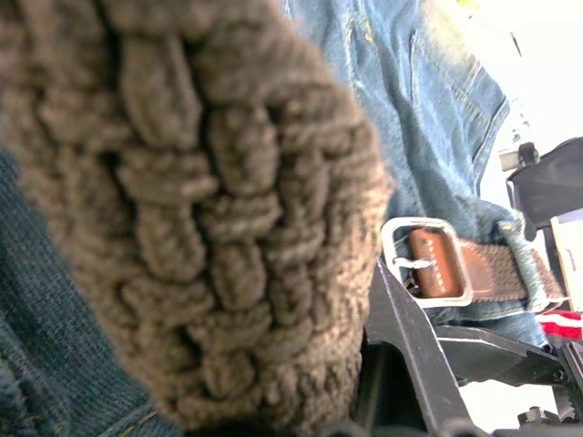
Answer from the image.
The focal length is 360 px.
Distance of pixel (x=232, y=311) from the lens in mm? 49 mm
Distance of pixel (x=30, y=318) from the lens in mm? 82 mm
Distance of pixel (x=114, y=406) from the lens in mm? 85 mm
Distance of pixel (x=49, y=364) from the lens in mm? 83 mm
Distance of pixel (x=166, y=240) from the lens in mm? 43 mm
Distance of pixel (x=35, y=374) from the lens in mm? 81 mm
